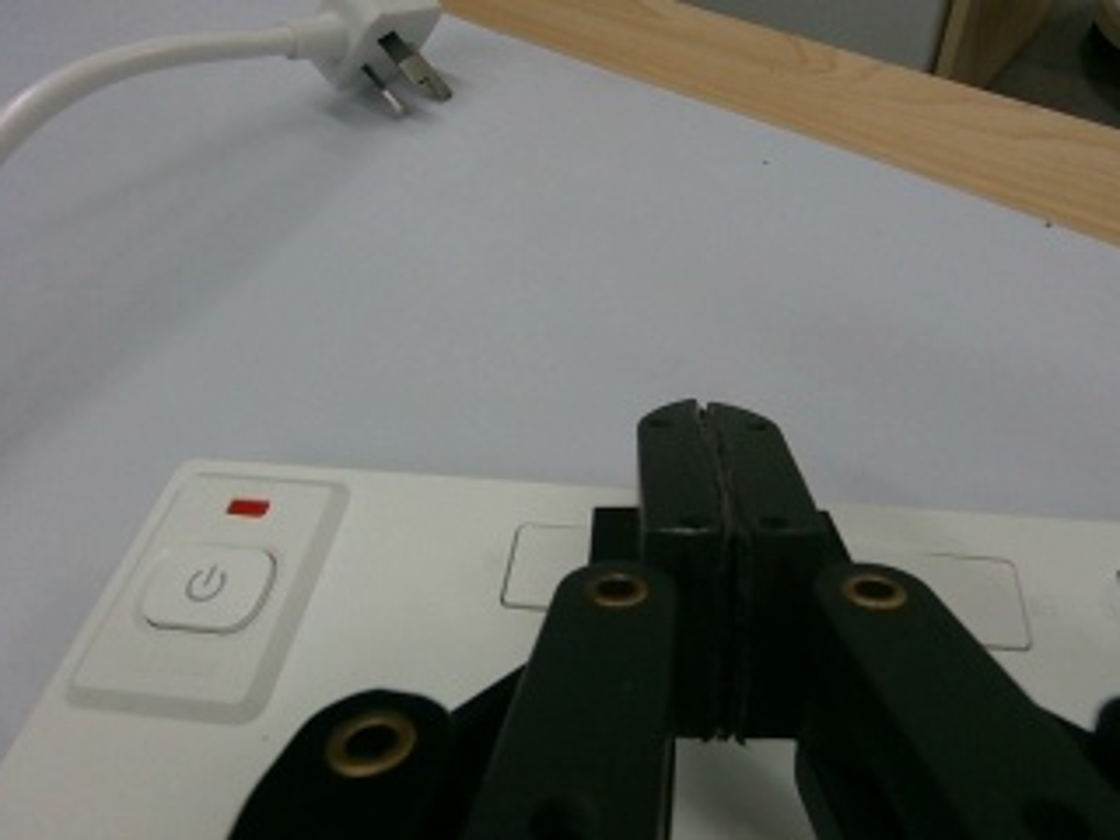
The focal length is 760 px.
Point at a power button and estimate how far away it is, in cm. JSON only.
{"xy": [211, 582], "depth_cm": 11.2}
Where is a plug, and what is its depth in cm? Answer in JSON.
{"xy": [365, 54], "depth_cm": 23.2}
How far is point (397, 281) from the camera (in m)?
0.194
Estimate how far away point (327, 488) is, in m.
0.122
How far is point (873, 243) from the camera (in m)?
0.195
